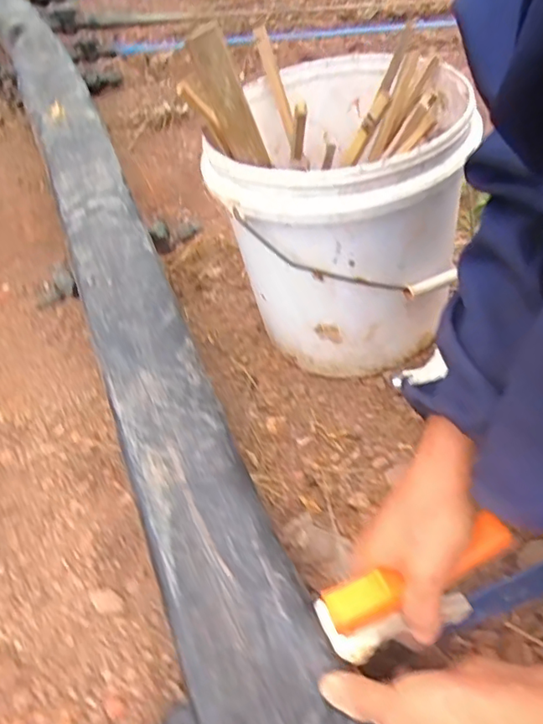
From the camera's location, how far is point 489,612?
45.7cm

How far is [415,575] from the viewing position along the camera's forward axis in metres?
0.341

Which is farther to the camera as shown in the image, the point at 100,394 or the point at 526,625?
the point at 100,394

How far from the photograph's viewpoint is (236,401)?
0.610 m

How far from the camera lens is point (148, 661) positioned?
0.432 m

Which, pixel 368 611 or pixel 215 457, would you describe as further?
pixel 215 457

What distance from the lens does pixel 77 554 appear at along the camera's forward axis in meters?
0.483

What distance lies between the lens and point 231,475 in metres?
0.458

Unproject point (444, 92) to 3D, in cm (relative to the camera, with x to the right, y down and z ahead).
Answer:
(17.5, -27.3, 56.0)

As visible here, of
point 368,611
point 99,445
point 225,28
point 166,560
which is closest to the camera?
point 368,611

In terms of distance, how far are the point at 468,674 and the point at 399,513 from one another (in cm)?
9.9

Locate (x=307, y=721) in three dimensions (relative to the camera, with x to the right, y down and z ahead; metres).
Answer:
(0.024, 0.235, 0.361)

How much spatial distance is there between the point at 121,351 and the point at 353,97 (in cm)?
39.3

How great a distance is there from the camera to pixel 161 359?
0.535 m

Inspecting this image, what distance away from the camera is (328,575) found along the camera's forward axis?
481 millimetres

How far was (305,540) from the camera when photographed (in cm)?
48.0

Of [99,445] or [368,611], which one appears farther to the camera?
[99,445]

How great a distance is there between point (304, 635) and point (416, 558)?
0.365ft

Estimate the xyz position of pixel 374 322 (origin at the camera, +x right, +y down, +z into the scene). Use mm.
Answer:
(106, -41, 572)

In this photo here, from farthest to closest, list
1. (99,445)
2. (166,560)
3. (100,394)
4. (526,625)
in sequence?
(100,394) > (99,445) > (526,625) > (166,560)

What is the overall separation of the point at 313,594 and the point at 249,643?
3.96 inches

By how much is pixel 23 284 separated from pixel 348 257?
21.74 inches

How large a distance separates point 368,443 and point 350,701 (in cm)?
26.1
